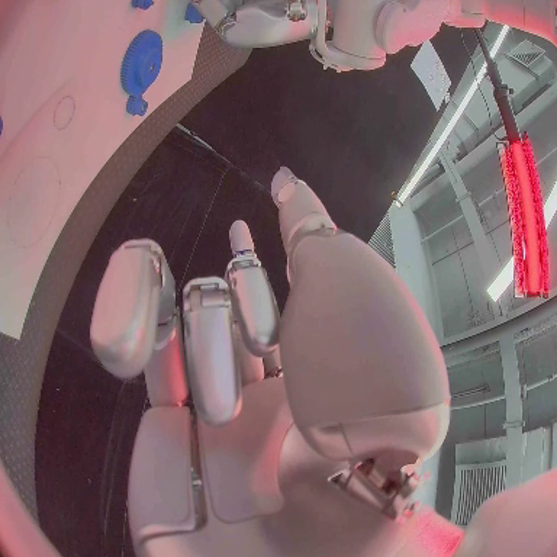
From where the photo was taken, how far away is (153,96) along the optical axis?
0.636ft

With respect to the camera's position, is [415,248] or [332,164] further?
[415,248]

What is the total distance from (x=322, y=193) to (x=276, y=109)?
0.439 meters

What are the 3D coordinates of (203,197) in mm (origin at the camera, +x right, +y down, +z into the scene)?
(-328, -273, 789)

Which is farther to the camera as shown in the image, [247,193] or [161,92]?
[247,193]

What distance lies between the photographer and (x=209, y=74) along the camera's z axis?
0.327m

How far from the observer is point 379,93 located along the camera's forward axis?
73.1 centimetres

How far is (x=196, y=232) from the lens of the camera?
766 mm

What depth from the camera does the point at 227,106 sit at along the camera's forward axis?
741 mm

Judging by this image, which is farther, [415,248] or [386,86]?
[415,248]

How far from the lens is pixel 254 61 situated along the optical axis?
0.646 metres

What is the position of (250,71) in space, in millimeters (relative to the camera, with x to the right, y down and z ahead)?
(-144, -723, 668)

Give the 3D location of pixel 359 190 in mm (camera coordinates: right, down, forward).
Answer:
(467, -409, 1029)

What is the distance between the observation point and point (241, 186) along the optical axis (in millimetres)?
893

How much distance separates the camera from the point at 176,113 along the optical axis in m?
0.292

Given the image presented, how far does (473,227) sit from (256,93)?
2418 millimetres

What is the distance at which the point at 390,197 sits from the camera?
3.457 feet

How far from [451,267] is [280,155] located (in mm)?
2750

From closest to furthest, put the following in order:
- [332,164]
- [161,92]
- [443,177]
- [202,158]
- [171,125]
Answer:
[161,92], [171,125], [202,158], [332,164], [443,177]

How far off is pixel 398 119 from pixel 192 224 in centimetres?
113.3

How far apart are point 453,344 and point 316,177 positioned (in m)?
1.794

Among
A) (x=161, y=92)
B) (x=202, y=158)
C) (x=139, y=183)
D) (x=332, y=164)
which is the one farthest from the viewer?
(x=332, y=164)

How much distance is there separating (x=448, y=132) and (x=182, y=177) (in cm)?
270.5
